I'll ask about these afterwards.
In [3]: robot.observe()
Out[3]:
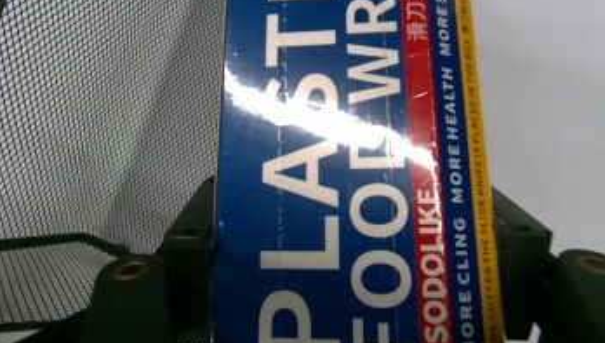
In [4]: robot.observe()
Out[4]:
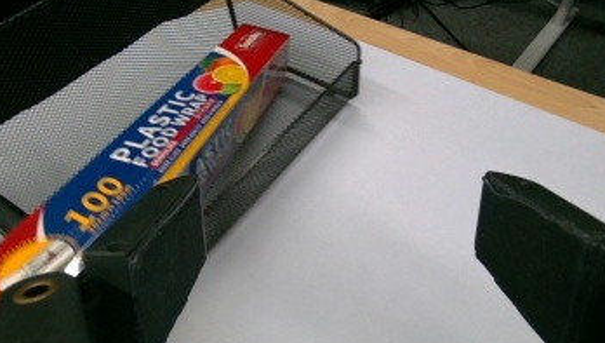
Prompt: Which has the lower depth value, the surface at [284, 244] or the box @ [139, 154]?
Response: The box @ [139, 154] is in front.

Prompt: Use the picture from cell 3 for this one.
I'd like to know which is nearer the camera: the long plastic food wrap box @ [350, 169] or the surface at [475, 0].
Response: The long plastic food wrap box @ [350, 169] is the nearer one.

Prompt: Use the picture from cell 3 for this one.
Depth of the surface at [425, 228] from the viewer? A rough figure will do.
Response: It's roughly 73 mm from the lens.

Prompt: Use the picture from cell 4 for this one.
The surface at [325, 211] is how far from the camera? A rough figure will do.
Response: 337 mm from the camera.

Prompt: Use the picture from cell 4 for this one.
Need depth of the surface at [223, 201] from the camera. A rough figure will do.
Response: 293 mm.

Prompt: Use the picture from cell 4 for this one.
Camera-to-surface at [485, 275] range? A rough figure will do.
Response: 291 mm from the camera.

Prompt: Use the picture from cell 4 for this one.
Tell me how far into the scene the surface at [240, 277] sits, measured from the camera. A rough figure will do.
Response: About 307 mm.

